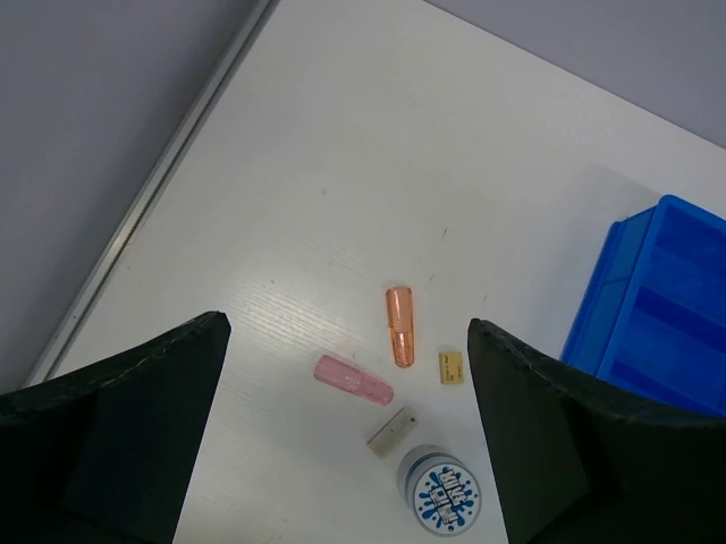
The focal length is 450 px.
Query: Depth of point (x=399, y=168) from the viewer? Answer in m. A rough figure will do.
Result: 0.51
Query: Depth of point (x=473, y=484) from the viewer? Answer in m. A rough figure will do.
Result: 0.39
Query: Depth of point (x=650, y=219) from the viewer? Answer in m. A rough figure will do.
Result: 0.44
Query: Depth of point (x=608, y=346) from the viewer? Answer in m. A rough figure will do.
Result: 0.41
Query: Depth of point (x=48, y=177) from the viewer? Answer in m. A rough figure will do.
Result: 0.40
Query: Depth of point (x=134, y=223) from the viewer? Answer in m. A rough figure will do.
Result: 0.48
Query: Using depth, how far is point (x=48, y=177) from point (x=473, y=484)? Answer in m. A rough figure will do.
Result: 0.47
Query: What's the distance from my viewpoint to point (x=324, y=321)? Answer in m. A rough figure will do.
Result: 0.47
